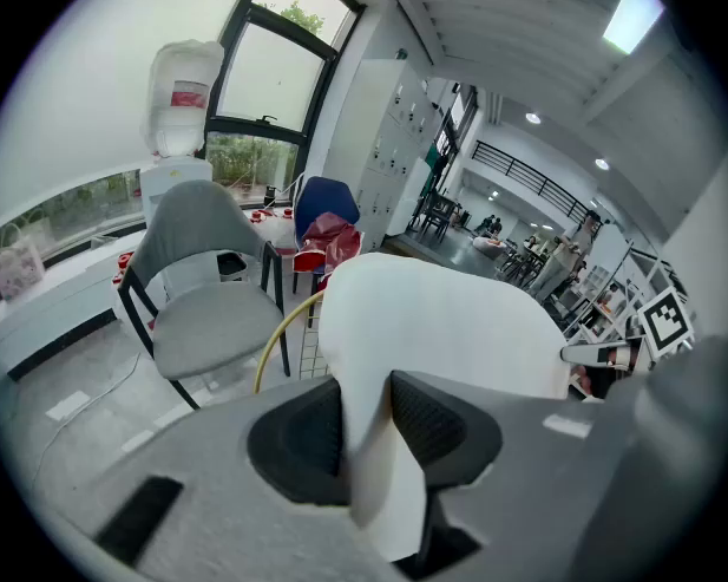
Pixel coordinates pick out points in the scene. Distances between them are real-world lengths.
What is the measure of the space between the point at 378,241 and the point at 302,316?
4.442ft

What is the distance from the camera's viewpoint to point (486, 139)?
371.1 centimetres

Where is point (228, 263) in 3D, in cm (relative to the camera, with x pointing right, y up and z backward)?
(-90.9, 18.0, -102.5)

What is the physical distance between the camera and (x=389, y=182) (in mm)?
1526

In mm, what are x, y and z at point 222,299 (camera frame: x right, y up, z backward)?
(-499, -30, -536)

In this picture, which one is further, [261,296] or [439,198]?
[439,198]

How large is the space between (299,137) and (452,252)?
262.7 centimetres

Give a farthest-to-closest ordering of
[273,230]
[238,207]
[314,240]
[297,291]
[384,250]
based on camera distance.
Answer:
[384,250]
[297,291]
[273,230]
[314,240]
[238,207]

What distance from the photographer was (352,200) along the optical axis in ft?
3.65

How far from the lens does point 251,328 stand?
493mm

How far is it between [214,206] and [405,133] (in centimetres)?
155.3

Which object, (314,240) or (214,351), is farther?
(314,240)

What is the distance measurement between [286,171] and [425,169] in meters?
1.59

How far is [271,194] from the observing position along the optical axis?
47.68 inches

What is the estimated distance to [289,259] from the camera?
1.41 meters

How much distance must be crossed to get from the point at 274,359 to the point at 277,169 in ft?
5.44

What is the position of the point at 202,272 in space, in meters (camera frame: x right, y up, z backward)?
(-0.808, 0.093, -0.714)

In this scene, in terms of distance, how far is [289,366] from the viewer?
34.03 inches

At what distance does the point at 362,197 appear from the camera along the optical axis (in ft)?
4.48

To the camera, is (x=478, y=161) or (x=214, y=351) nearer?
(x=214, y=351)

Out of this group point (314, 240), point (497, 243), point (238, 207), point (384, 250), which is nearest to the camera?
point (238, 207)

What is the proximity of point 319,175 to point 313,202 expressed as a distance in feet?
2.19

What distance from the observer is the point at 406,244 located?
2.42 m
